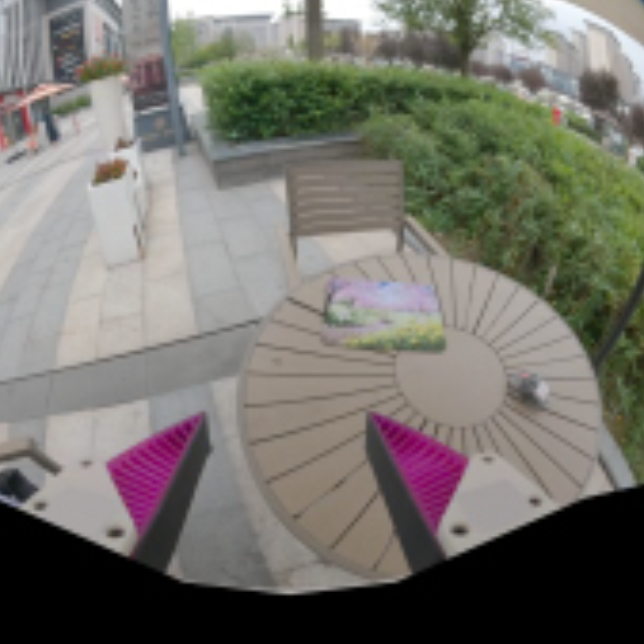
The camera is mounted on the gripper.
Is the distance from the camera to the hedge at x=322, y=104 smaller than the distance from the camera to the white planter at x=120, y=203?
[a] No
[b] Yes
a
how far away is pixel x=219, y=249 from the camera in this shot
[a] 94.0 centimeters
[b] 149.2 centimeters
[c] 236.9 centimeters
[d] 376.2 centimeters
c
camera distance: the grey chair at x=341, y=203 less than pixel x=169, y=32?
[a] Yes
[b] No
a
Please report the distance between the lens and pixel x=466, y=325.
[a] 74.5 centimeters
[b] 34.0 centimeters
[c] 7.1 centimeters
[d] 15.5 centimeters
a
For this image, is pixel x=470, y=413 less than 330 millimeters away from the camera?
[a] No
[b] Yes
a
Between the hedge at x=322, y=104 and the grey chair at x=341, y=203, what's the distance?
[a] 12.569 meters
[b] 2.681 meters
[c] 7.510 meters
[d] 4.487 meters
b
